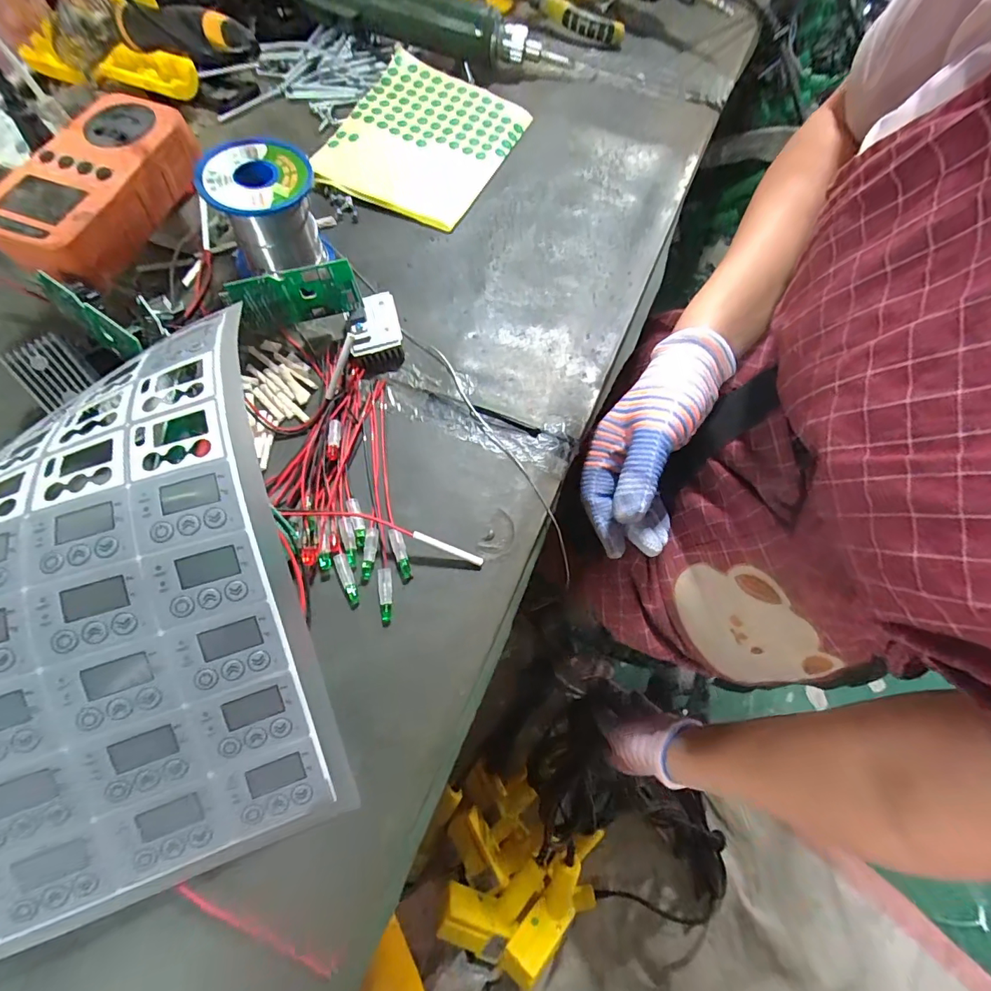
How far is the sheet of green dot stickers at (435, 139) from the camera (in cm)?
37.5
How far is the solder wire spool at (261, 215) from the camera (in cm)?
30.4
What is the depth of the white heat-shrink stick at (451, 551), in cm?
25.0
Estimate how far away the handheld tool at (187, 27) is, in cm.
27.4
